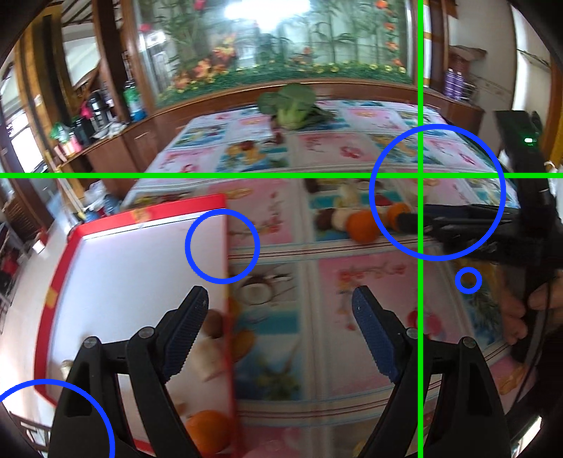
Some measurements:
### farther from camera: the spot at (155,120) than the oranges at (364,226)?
yep

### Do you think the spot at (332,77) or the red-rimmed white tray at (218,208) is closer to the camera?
red-rimmed white tray at (218,208)

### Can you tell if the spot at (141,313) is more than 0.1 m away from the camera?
yep

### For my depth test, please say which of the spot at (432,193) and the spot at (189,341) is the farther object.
spot at (432,193)

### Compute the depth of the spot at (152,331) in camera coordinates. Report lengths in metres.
0.067

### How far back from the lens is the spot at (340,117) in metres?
0.459

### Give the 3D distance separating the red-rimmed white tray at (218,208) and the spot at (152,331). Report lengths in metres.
0.200

